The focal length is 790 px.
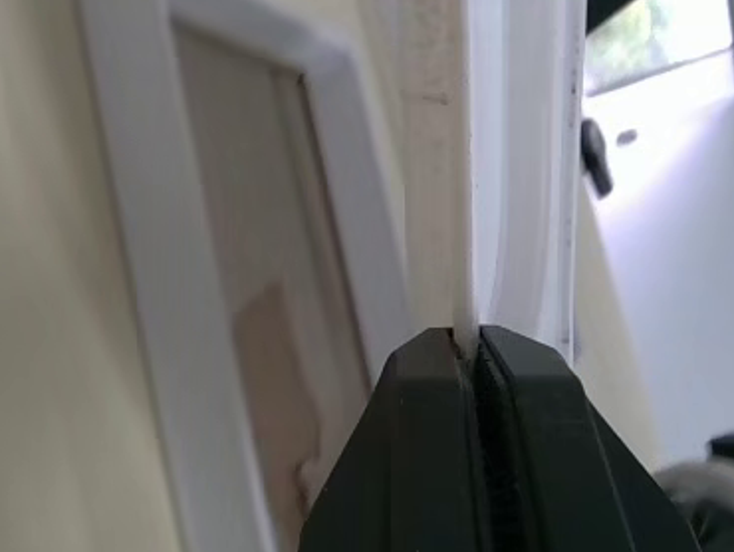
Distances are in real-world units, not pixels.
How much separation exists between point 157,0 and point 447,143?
11.6 cm

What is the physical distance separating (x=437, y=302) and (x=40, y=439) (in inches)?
3.11

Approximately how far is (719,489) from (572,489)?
0.172m

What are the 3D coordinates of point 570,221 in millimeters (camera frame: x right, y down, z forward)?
(35, -9, 133)

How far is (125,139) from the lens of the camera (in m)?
0.172

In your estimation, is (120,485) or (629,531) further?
(120,485)

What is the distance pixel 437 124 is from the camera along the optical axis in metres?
0.097

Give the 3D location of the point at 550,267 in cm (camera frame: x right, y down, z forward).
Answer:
(3.1, -0.1, 13.2)

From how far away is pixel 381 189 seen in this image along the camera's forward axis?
0.270 metres

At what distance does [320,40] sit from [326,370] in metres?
0.111

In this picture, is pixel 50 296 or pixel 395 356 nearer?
pixel 395 356

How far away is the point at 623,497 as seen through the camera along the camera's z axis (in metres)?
0.067

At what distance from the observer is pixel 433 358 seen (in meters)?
0.083

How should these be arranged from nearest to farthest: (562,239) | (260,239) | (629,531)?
(629,531), (562,239), (260,239)

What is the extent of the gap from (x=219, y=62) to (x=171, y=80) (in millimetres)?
37

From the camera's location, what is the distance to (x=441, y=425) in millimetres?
70

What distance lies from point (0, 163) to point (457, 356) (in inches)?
3.92

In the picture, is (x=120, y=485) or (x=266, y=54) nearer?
(x=120, y=485)

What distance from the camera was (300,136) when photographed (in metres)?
0.246

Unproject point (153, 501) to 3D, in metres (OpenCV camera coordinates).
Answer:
(-0.042, 0.044, 0.154)

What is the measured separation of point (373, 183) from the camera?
0.267 metres

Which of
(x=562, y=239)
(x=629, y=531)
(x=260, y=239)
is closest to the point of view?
(x=629, y=531)

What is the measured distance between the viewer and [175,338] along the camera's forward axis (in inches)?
6.62
